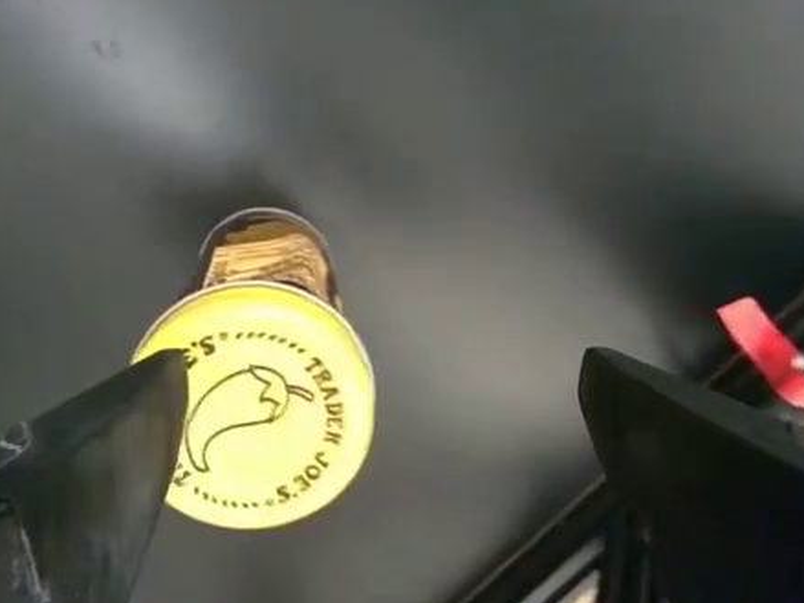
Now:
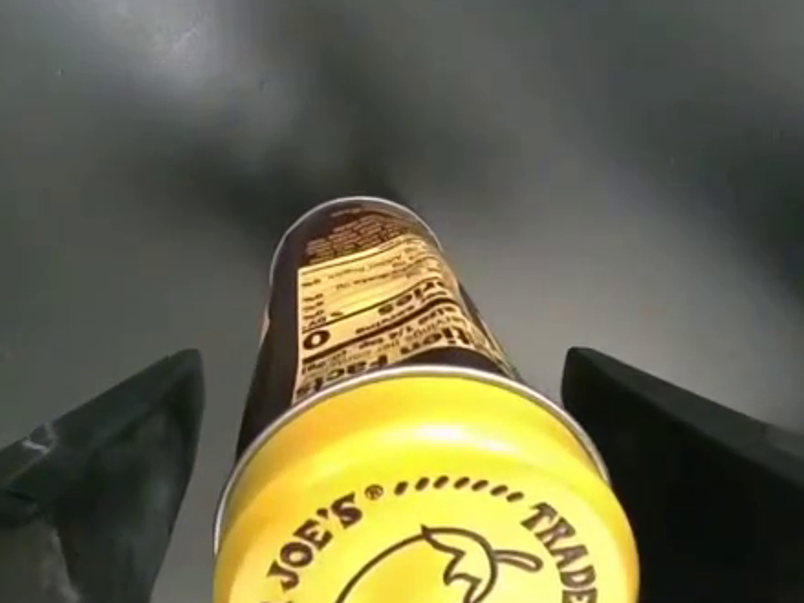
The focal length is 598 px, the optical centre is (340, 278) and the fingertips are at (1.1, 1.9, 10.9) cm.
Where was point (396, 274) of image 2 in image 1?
[280, 253]
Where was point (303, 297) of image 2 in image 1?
[214, 262]
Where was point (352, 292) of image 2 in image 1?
[247, 261]
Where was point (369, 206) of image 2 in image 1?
[275, 215]
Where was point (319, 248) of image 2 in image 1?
[234, 237]
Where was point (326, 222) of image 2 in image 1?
[243, 223]
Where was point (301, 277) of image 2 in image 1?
[216, 252]
